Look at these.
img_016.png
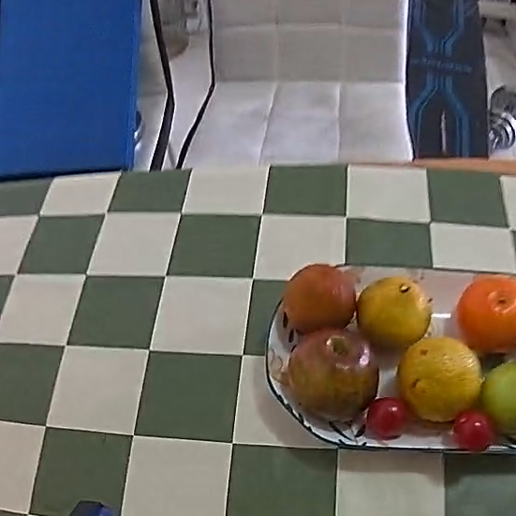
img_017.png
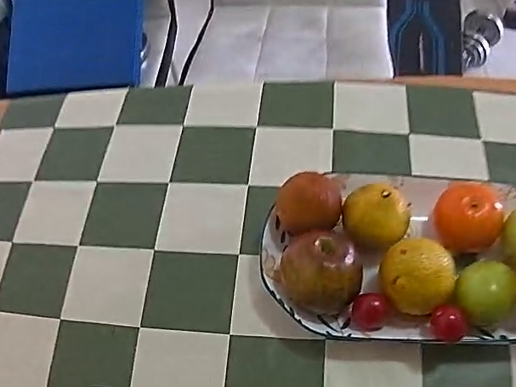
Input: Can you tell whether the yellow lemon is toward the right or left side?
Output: right
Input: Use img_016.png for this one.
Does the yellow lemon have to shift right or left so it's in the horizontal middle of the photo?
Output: left
